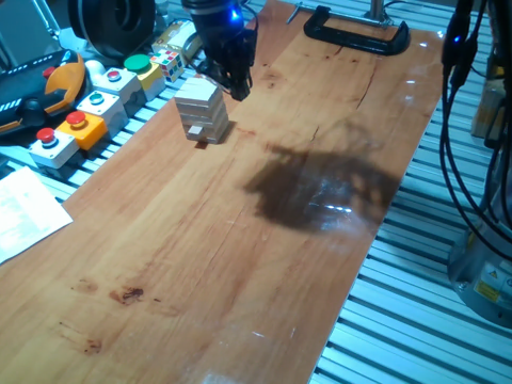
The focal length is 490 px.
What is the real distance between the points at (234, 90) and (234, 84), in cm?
0.9
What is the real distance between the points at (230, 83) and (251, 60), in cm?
5.5
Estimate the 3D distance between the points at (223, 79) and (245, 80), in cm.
5.8
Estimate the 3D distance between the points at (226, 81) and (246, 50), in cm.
7.1
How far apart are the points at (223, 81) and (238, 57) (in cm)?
4.9
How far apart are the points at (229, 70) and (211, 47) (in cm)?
5.6
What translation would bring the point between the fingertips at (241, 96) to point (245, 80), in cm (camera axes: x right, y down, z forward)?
1.0, -2.3, -2.2
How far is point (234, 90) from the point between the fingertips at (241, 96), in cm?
3.3
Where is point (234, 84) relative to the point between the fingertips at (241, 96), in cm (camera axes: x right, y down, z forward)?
-0.8, -1.3, -3.7
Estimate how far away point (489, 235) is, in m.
0.708
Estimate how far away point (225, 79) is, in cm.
79.4
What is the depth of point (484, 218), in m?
0.714
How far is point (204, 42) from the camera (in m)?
0.750
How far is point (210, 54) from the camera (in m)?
0.756
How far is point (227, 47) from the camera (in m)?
0.775
